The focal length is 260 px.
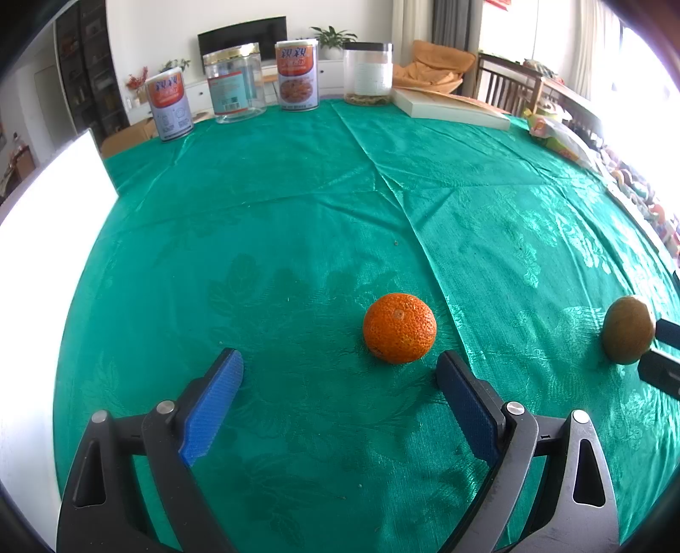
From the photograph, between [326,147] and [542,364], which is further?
[326,147]

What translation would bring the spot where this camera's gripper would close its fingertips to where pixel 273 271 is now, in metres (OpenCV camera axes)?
(-0.036, -0.040, 0.017)

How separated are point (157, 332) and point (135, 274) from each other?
60mm

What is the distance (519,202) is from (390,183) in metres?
0.130

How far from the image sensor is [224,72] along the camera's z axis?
26.7 cm

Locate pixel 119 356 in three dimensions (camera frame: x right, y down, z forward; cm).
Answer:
(-12.9, 4.5, 11.1)

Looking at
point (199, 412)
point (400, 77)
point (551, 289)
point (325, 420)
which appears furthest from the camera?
point (400, 77)

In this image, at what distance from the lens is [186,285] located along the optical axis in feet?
0.467

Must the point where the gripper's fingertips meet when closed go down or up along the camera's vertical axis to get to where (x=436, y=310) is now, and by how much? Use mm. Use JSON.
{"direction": "up", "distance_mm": 19}

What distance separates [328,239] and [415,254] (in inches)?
2.14

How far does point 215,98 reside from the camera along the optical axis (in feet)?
0.984

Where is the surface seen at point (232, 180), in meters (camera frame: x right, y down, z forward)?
(-0.094, -0.092, 0.213)

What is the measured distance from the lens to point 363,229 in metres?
0.168

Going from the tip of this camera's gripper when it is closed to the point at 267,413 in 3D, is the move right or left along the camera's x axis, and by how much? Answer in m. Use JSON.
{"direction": "left", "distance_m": 0.030}

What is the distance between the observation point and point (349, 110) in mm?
337

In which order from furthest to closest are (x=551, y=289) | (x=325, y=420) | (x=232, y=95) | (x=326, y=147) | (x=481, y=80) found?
1. (x=481, y=80)
2. (x=232, y=95)
3. (x=326, y=147)
4. (x=551, y=289)
5. (x=325, y=420)

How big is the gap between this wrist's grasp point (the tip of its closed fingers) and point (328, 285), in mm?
35

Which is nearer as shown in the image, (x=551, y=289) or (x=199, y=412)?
(x=199, y=412)

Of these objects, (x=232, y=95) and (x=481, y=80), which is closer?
(x=232, y=95)

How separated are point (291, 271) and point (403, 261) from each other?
0.065m

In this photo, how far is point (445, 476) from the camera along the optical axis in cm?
8.1

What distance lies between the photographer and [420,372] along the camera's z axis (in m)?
0.111

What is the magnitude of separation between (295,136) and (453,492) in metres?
0.336

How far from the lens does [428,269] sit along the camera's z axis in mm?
148

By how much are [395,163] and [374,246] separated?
116 millimetres

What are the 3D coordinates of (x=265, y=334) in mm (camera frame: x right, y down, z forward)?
(-35, 26, 124)

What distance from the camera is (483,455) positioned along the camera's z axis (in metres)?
0.061
